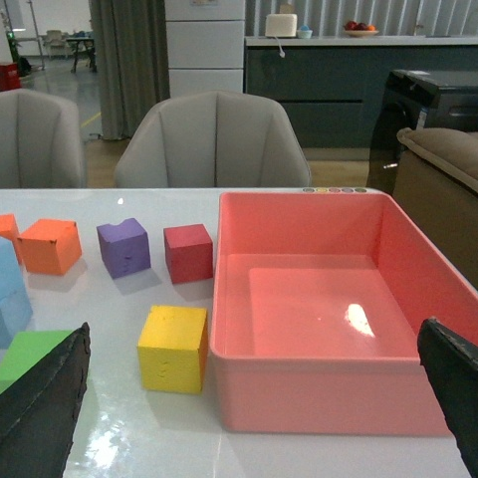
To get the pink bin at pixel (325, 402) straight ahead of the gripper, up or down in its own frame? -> down
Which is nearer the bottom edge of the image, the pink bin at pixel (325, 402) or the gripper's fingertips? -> the pink bin at pixel (325, 402)
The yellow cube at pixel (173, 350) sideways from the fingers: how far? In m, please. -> left by 0.038 m
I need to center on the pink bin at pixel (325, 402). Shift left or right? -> right
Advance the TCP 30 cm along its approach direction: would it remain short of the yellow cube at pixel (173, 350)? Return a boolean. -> false
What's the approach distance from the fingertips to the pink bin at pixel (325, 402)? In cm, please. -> 14.6 cm
